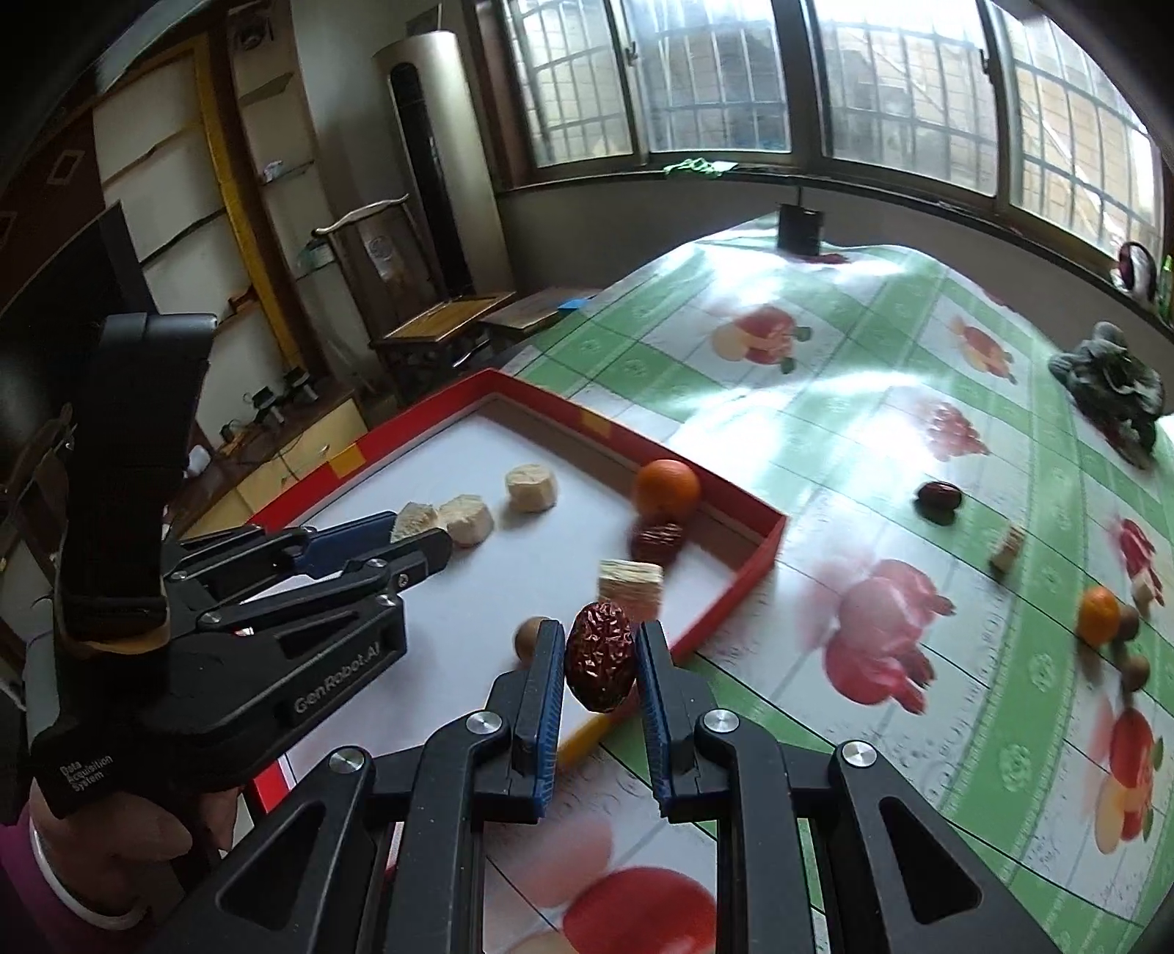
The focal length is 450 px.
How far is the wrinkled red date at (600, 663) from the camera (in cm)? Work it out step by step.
True size ≈ 3.0 cm
Endpoints: (600, 600), (600, 712)
Size in the image = 712 - 600 = 112 px
Depth = focal length * true size / size in the image = 450 * 3.0 / 112 = 12.1 cm
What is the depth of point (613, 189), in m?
1.33
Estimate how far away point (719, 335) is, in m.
0.36
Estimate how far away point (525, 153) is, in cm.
154.2
